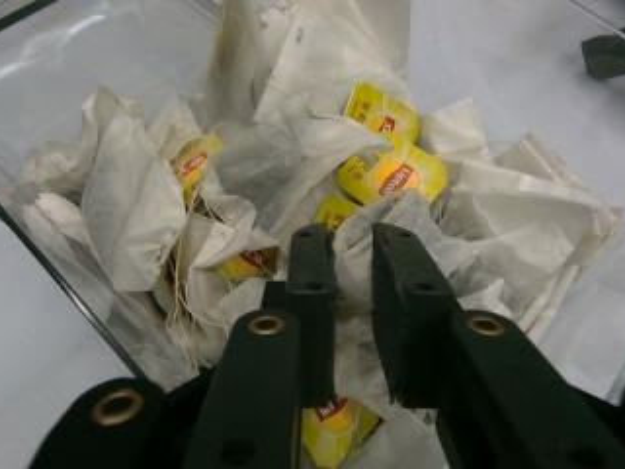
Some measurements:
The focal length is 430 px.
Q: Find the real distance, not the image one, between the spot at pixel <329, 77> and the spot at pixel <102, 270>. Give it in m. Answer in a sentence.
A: The distance of the spot at pixel <329, 77> from the spot at pixel <102, 270> is about 0.101 m.
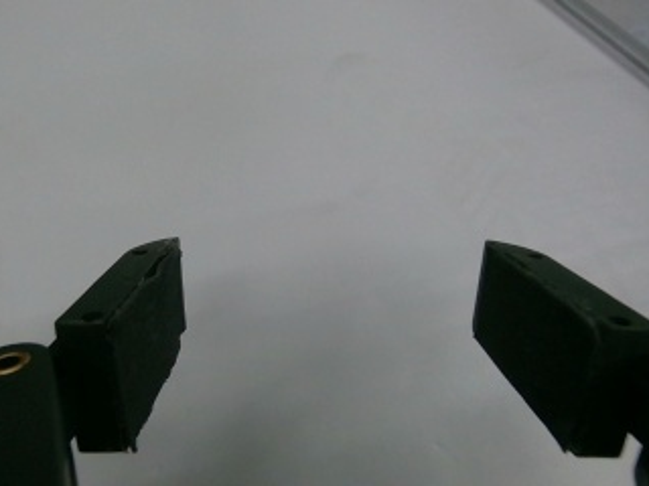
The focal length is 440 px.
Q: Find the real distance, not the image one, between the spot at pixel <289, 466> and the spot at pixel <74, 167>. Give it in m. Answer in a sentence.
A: The distance of the spot at pixel <289, 466> from the spot at pixel <74, 167> is about 0.139 m.
